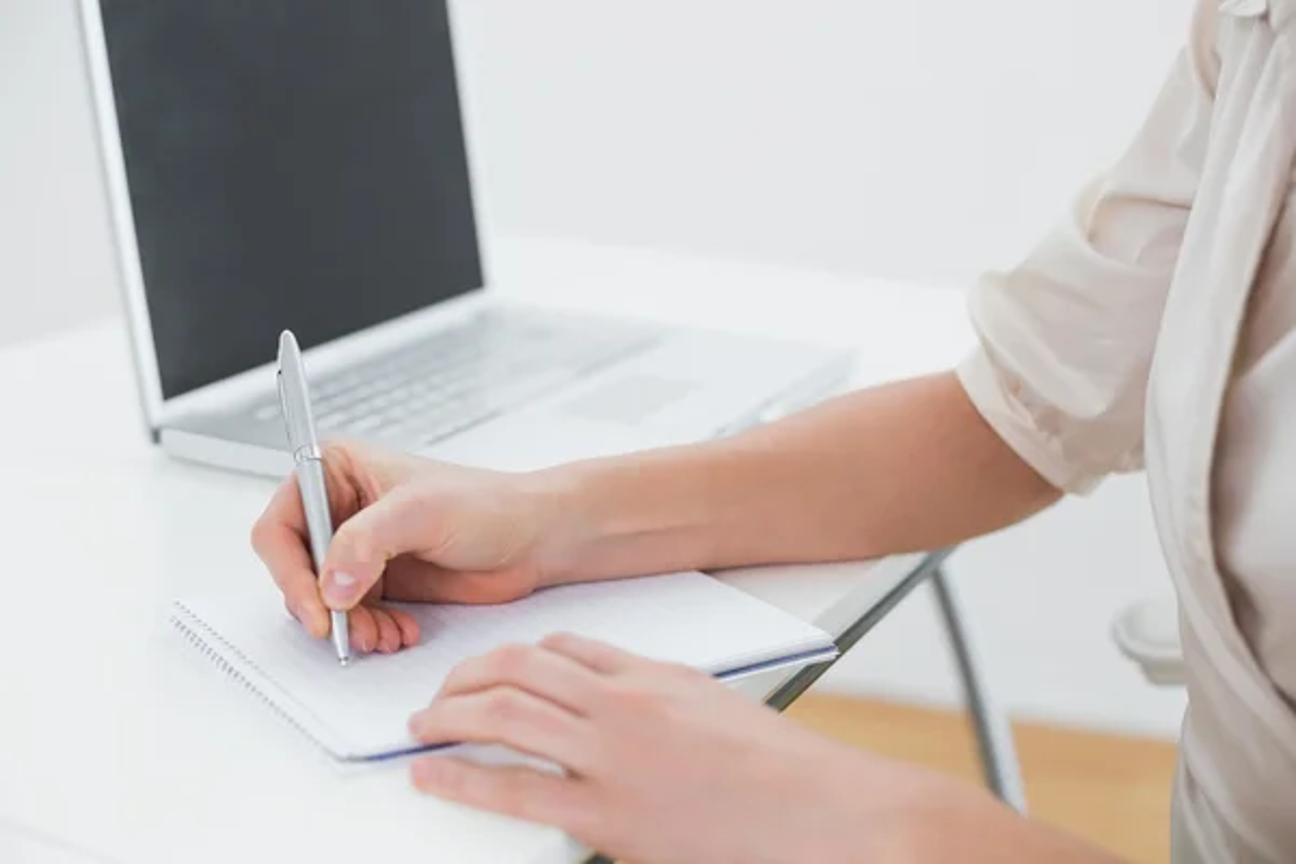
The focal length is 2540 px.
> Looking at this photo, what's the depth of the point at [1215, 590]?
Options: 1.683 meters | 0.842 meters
0.842 meters
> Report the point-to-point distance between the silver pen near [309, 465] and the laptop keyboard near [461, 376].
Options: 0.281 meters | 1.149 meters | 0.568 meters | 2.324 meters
0.281 meters
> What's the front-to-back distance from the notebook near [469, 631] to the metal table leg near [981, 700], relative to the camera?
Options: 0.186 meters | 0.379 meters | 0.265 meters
0.379 meters
